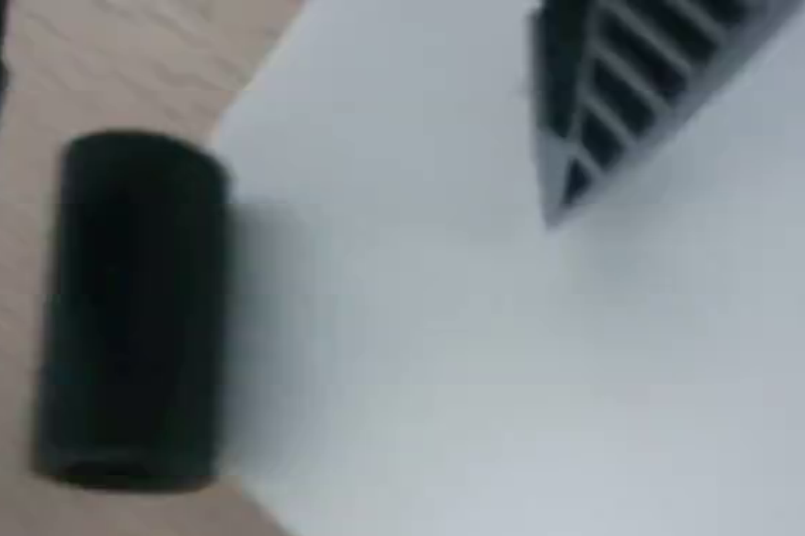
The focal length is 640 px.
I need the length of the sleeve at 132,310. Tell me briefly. It's about 0.062 metres long.
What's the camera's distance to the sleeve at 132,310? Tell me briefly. Close to 0.105 metres.
